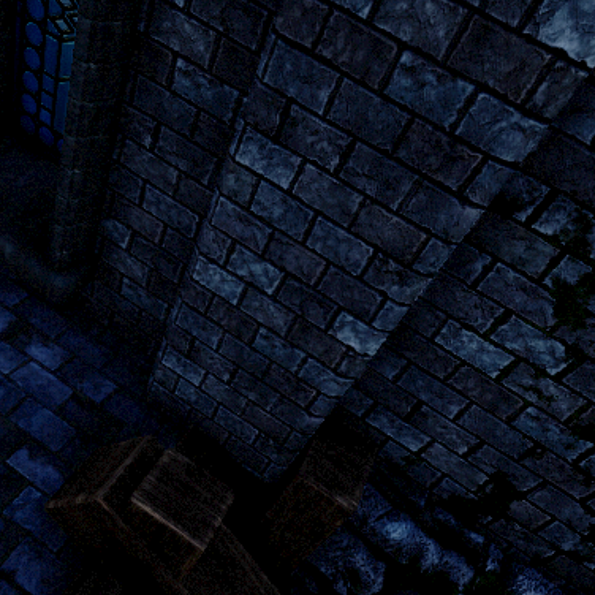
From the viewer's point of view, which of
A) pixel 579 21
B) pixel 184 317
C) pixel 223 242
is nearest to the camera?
pixel 579 21

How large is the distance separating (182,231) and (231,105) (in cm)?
84

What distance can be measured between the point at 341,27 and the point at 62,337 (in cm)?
276

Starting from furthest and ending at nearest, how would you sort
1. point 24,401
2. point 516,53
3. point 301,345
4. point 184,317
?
point 24,401, point 184,317, point 301,345, point 516,53

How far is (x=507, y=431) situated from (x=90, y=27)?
2.80m

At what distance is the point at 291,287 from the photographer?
2.40 metres

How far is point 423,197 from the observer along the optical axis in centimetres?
191

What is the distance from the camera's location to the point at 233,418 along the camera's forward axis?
312cm

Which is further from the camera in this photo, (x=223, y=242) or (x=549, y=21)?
(x=223, y=242)

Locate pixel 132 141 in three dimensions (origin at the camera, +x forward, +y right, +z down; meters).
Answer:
(2.67, -0.89, -0.85)

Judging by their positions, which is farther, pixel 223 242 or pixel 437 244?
pixel 223 242

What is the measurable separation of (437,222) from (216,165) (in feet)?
3.92

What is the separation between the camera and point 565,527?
9.62 feet

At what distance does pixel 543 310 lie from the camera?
2.28m

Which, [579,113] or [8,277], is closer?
[579,113]

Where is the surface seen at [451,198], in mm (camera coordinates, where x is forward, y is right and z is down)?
(1867, 578, -377)

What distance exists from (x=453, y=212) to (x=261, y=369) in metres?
1.38

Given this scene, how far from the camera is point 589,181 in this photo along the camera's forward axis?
6.28 ft

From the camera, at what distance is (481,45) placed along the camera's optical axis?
5.09ft

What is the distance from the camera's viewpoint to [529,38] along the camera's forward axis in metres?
1.49

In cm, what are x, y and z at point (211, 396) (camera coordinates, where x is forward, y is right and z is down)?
(310, -51, 57)

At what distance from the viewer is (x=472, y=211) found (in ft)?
6.16

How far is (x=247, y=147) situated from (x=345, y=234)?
0.55 metres
